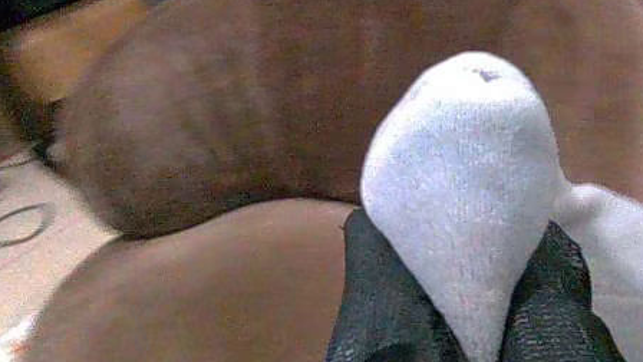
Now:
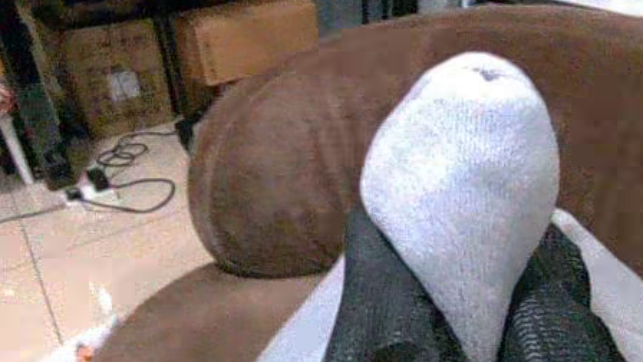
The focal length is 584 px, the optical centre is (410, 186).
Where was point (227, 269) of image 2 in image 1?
[131, 236]
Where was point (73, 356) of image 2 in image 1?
[5, 351]
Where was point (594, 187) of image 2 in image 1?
[413, 66]
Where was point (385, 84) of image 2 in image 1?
[225, 31]
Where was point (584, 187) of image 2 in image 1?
[406, 69]
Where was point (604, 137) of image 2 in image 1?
[410, 25]
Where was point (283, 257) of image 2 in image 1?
[178, 209]
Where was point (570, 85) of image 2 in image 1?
out of view
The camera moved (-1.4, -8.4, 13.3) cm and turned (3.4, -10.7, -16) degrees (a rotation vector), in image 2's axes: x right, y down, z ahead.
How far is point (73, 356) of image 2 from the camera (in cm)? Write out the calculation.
In image 1: (5, 351)
Lens distortion: small
With the camera's turn undone = (5, 351) rotated by (-3.4, 10.7, 16) degrees = (115, 275)
Shift in y = 275 - 356 = -81 px
Pixels from centre = 275 - 186 = 89 px
Depth = (focal length * move down - pixels from centre * move ahead) / shift = (584 * (-8.4) - 89 * 13.3) / (-81) = (-4905.6 - 1183.7) / (-81) = -6089.3 / (-81) = 75.2 cm
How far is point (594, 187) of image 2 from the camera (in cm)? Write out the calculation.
In image 1: (413, 66)
Lens distortion: small
With the camera's turn undone = (413, 66) rotated by (-3.4, 10.7, 16) degrees = (550, 120)
Shift in y = 120 - 187 = -67 px
Pixels from centre = 120 - 186 = -66 px
Depth = (focal length * move down - pixels from centre * move ahead) / shift = (584 * (-8.4) - (-66) * 13.3) / (-67) = (-4905.6 - (-877.8)) / (-67) = -4027.8 / (-67) = 60.1 cm
